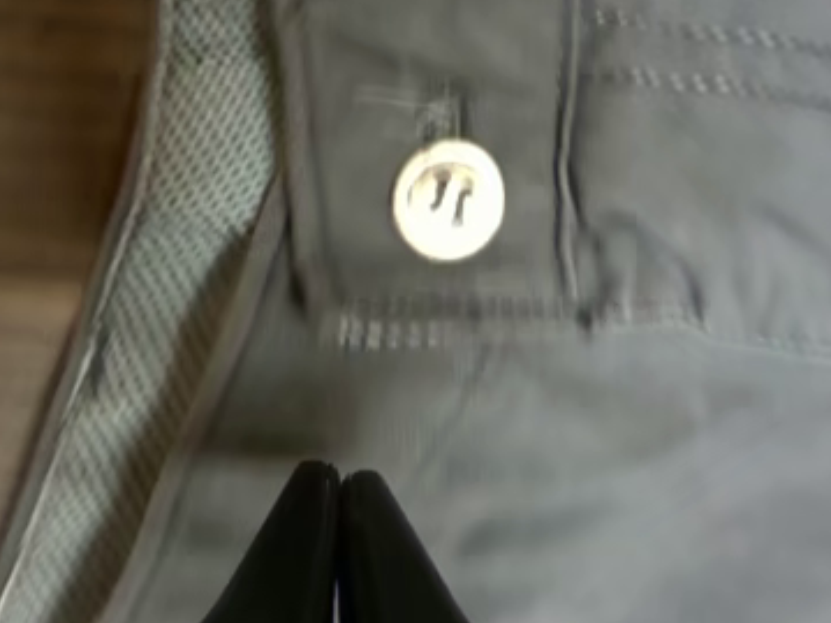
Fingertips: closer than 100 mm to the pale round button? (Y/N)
Y
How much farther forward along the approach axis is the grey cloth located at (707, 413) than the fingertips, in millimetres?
29
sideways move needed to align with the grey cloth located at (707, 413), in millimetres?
right by 62
